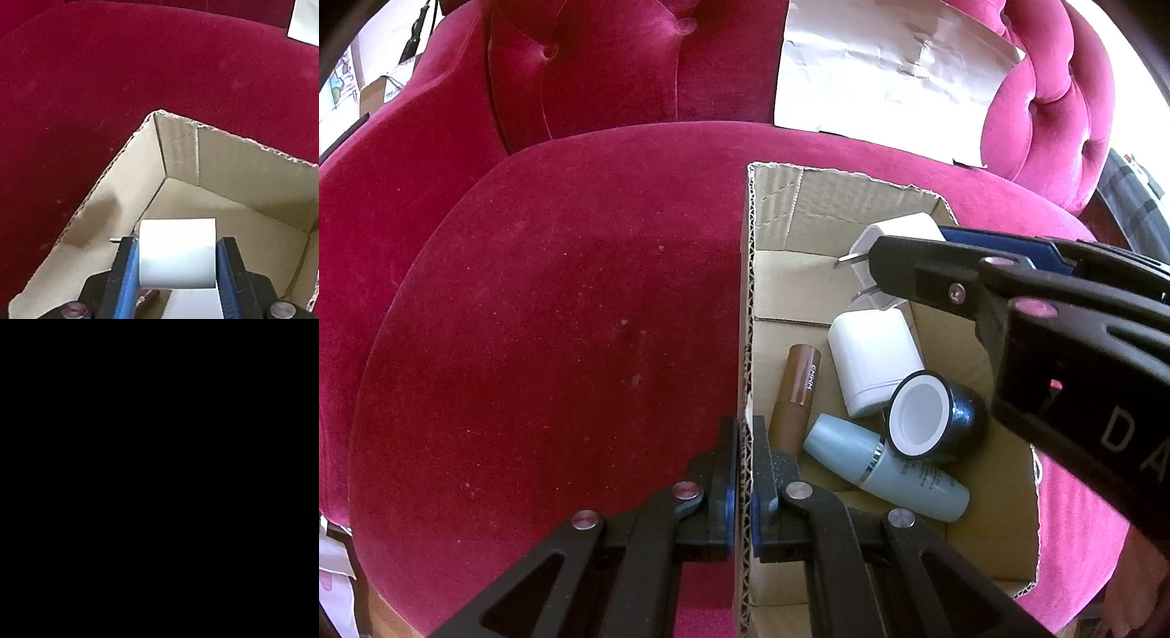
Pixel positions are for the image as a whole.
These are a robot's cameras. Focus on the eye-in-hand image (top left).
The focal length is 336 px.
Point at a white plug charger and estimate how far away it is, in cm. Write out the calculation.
Position in the image: (178, 254)
Opposite edges: (176, 219), (177, 289)
Span in the image = sqrt((177 - 176)^2 + (289 - 219)^2) = 70 px
Real span ≈ 2.6 cm
Depth = focal length * real span / span in the image = 336 * 2.6 / 70 = 12.5 cm
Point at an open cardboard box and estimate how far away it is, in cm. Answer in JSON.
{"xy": [185, 143], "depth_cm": 20.7}
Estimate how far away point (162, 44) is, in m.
0.360
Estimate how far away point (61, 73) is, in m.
0.348
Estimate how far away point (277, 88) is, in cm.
29.7
